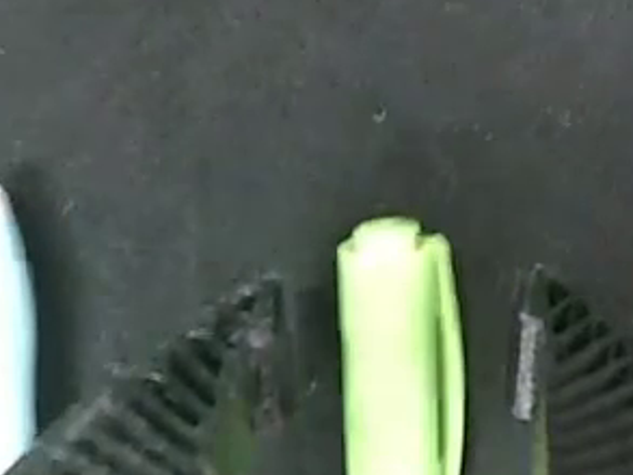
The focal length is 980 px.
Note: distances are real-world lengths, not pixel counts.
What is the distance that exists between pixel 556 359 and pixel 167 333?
53mm

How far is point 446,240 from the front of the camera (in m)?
0.13

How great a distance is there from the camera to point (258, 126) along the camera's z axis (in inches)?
4.90

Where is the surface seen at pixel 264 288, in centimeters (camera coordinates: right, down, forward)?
(-0.7, 0.7, 12.8)

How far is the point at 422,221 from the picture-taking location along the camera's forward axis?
0.429 feet

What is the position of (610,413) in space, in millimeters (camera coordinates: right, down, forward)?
(31, 19, 104)

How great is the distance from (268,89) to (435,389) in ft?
0.15

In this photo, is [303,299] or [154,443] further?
[303,299]

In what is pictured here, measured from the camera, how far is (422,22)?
12.1 centimetres

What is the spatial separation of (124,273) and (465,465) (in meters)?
0.06

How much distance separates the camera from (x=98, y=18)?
0.402ft

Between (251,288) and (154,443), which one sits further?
(251,288)

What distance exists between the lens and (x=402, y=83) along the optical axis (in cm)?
12.3

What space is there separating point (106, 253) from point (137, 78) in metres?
0.03

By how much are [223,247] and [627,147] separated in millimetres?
55

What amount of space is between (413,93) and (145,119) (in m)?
0.03

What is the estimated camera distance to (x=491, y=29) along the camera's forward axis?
0.12 metres

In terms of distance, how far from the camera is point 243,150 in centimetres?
12.6

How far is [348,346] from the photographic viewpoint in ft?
0.43

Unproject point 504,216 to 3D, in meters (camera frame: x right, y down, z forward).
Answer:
(0.025, -0.003, 0.130)
